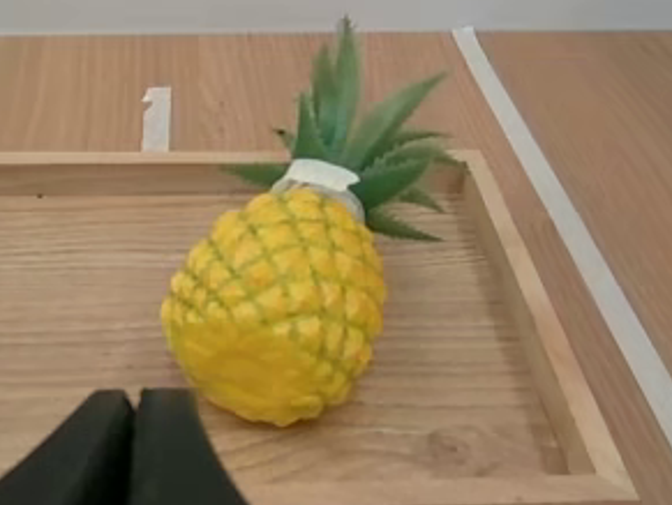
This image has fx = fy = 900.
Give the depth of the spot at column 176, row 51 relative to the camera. That's 45.6 centimeters.
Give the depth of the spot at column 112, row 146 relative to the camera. That's 38.6 centimeters.
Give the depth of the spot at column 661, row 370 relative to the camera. That's 30.4 centimeters.
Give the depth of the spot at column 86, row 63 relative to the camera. That's 44.2 centimeters.
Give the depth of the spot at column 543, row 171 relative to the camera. That's 39.0 centimeters.
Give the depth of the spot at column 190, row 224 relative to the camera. That's 33.3 centimeters.
